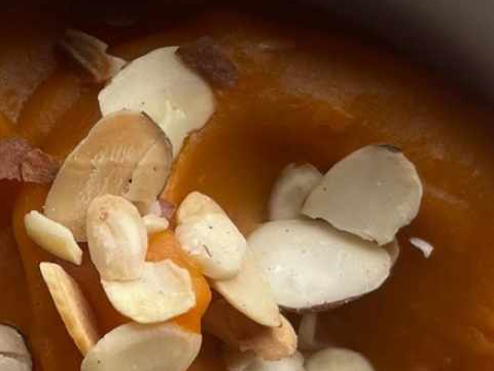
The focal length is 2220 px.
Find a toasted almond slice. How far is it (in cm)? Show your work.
Location: (315, 263)
Edge pixels: (249, 251), (387, 276)
Apparent size = √((387 - 249)² + (276 - 251)²) = 140 px
True size ≈ 1.6 cm
Depth = focal length · true size / apparent size = 2220 · 1.6 / 140 = 25.4 cm
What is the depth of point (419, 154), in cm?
24.9
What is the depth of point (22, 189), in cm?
24.2
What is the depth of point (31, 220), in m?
0.237
